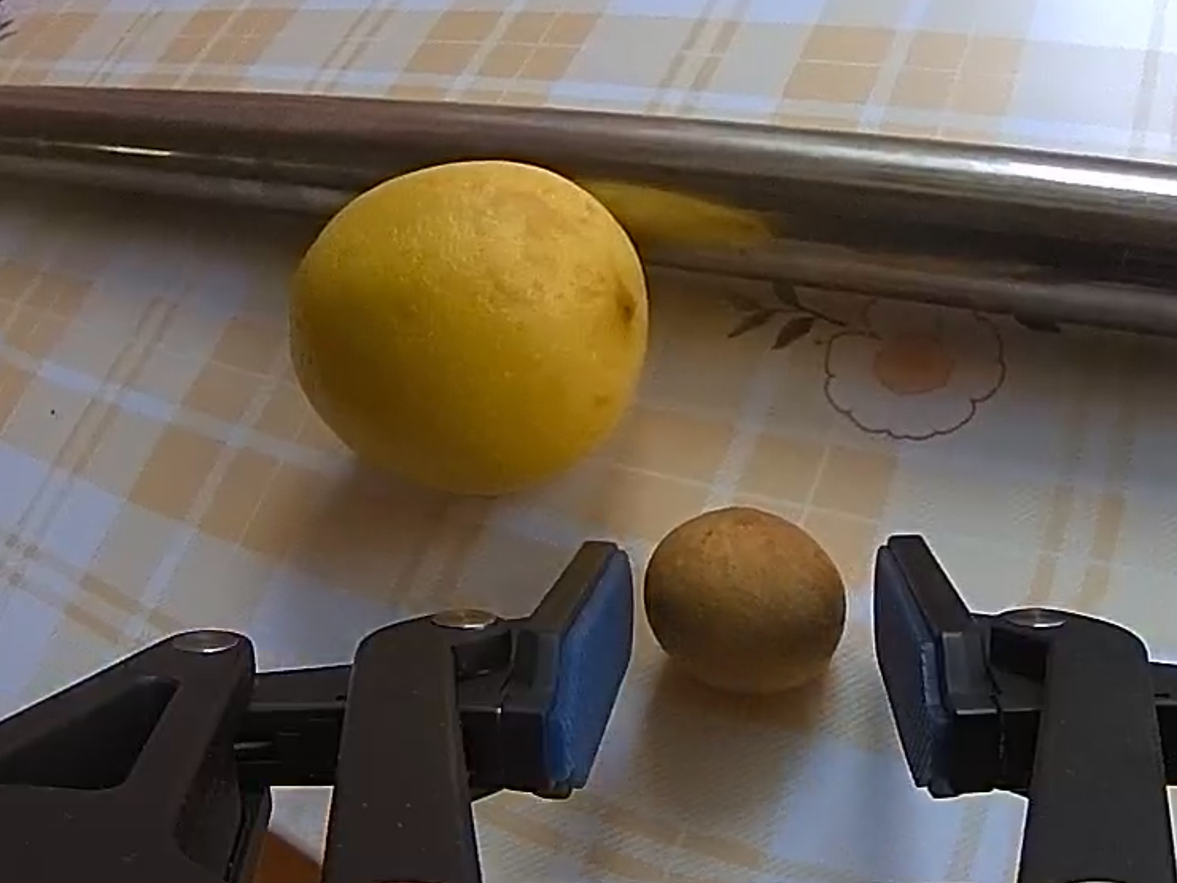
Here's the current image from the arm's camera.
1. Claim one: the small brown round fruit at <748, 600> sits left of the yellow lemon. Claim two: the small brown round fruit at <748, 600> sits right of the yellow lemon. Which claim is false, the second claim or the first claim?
The first claim.
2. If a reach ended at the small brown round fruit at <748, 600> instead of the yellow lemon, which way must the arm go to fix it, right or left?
Left.
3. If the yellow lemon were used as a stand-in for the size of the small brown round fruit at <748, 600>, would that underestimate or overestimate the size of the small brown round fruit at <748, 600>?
Overestimate.
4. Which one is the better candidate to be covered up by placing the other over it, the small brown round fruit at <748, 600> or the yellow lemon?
The small brown round fruit.
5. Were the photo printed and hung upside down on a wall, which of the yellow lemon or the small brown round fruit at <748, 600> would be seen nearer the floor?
The yellow lemon.
